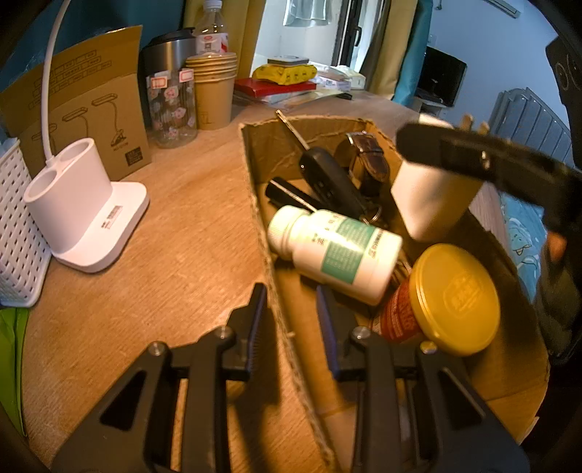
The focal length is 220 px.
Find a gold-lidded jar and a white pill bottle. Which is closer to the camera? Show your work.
Gold-lidded jar: at (451, 298), depth ~ 7.4 cm
White pill bottle: at (335, 243), depth ~ 11.8 cm
Comparison: 7.4 < 11.8
Closer: gold-lidded jar
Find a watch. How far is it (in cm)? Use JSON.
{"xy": [367, 156], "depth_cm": 14.7}
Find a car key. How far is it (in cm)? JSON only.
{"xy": [327, 178], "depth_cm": 15.4}
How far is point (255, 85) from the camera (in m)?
0.36
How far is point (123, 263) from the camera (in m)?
0.14
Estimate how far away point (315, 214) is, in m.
0.13
